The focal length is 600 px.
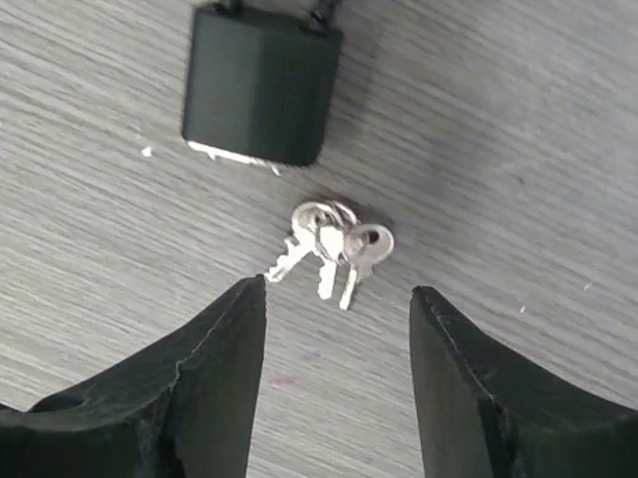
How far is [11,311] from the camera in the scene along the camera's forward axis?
0.673ft

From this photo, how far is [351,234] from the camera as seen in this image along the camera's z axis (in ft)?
0.553

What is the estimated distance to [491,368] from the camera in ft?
0.288

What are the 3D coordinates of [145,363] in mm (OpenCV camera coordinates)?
(-27, 19, 93)

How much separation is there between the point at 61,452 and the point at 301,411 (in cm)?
16.7

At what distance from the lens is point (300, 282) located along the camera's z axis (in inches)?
7.13

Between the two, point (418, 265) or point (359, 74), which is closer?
point (359, 74)

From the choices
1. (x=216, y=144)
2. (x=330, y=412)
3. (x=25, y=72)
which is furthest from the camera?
(x=330, y=412)

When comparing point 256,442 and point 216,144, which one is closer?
point 216,144

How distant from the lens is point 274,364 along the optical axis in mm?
199

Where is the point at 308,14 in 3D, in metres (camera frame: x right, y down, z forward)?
(-0.002, -0.054, 0.141)

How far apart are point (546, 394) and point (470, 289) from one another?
9.8 cm

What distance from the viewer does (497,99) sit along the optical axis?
0.473 feet

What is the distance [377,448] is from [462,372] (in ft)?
0.453

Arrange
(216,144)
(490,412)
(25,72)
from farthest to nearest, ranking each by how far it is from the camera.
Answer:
(25,72) > (216,144) > (490,412)

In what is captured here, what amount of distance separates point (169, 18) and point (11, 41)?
0.146 ft

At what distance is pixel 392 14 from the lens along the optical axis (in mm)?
138

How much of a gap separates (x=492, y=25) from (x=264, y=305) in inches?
3.44

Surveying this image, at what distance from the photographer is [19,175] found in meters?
0.177

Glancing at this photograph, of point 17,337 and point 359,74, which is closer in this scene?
point 359,74

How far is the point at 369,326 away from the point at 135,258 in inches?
2.96

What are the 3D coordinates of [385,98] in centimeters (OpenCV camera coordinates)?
(1.7, -3.5, 14.8)

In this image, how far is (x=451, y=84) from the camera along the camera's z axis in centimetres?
14.4
